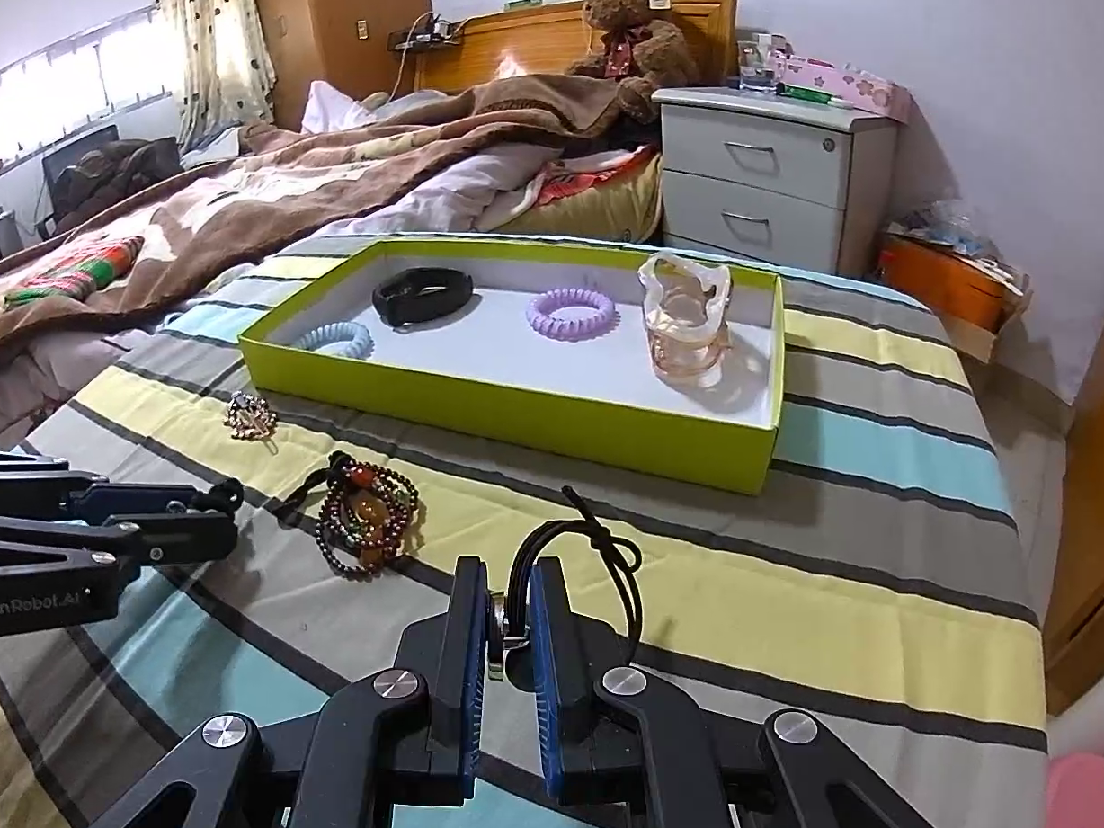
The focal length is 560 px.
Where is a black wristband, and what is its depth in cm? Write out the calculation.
Location: (423, 305)
Edge pixels: (375, 307), (472, 280)
Span in the image = sqrt((472 - 375)^2 + (307 - 280)^2) = 101 px
Real span: about 6.4 cm
Depth = focal length * real span / span in the image = 560 * 6.4 / 101 = 35.5 cm
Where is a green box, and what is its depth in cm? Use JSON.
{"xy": [713, 451], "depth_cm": 19.5}
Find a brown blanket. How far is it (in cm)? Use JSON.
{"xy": [209, 220], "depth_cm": 83.4}
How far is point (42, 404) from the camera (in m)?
0.560
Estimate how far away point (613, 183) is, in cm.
99.3
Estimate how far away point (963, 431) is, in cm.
20.7
